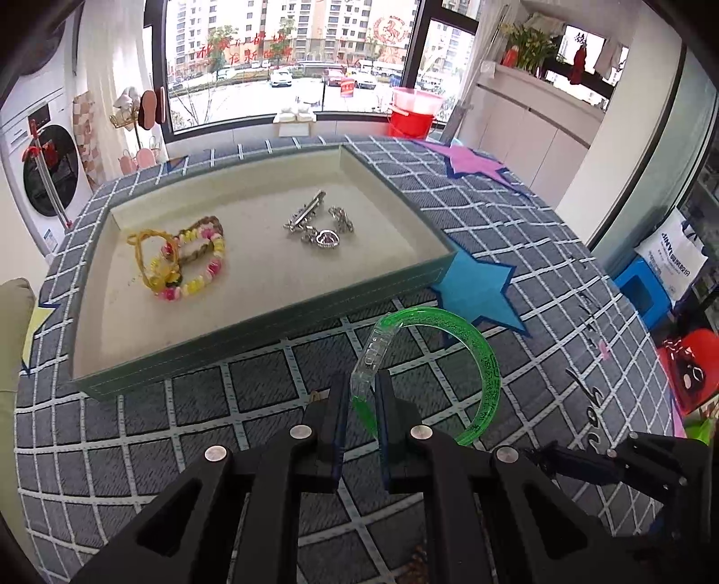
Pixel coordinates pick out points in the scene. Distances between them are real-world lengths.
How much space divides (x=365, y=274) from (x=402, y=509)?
0.167m

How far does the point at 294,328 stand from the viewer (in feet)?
0.560

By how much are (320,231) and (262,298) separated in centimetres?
8.0

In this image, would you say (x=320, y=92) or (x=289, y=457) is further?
(x=320, y=92)

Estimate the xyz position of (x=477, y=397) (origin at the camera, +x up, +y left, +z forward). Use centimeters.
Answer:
(-6.1, -7.8, 16.9)

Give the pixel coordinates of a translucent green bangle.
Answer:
[488,360]

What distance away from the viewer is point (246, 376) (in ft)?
0.512

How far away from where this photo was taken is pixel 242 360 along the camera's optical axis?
162mm

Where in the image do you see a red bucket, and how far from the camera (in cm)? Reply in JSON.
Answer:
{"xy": [411, 117], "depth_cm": 150.4}

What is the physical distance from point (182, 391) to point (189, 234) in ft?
0.435

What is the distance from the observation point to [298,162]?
0.281m

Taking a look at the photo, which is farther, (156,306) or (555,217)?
(555,217)

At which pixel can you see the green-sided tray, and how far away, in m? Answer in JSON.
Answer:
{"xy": [270, 324], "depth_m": 0.153}

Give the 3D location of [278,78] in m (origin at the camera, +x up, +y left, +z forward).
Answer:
(1.537, 0.563, 1.326)

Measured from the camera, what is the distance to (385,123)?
5.731 ft

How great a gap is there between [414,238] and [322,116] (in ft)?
6.172

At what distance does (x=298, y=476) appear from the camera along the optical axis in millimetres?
64

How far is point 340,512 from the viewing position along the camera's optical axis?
11.7 centimetres

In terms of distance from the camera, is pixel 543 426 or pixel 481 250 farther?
pixel 481 250

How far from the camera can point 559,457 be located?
114 millimetres
